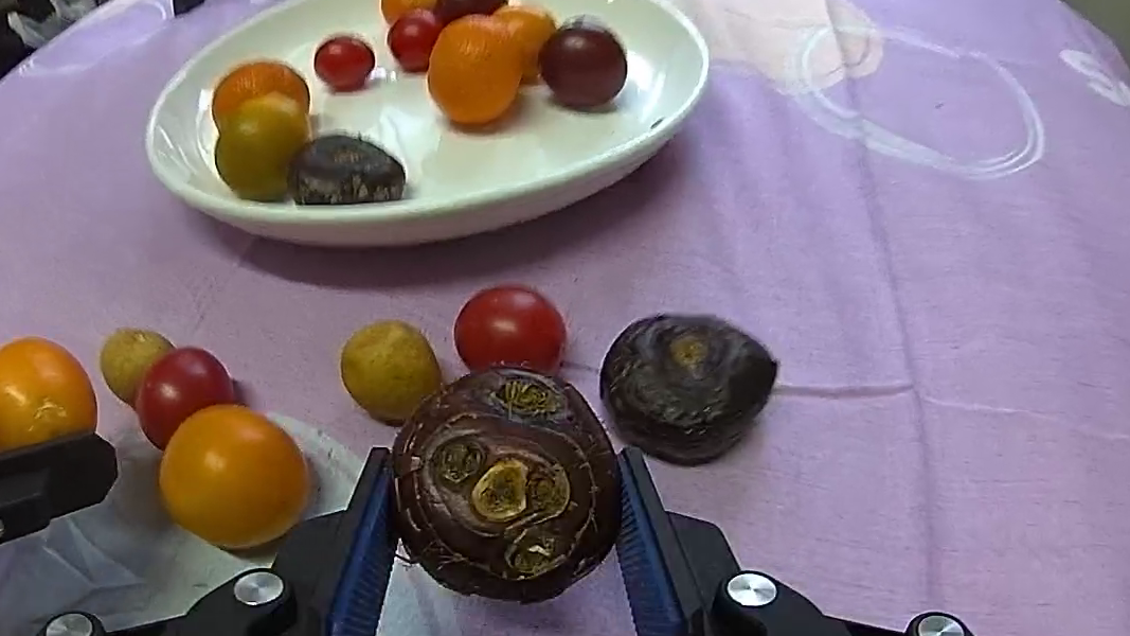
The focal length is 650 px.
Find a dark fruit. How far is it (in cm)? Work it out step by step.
Position in the image: (506, 480)
Edge pixels: (395, 488), (619, 484)
Apparent size = sqrt((619 - 395)^2 + (488 - 484)^2) = 224 px
Actual size ≈ 3.8 cm
Depth = focal length * actual size / apparent size = 650 * 3.8 / 224 = 11.0 cm
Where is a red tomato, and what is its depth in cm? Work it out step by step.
Position in the image: (518, 328)
Edge pixels: (455, 327), (566, 329)
Apparent size = sqrt((566 - 455)^2 + (329 - 327)^2) = 111 px
Actual size ≈ 3.0 cm
Depth = focal length * actual size / apparent size = 650 * 3.0 / 111 = 17.6 cm
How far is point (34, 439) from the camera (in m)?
0.12
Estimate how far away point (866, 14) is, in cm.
33.6
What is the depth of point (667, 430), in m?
0.16
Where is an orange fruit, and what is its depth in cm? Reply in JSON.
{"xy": [478, 59], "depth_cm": 24.8}
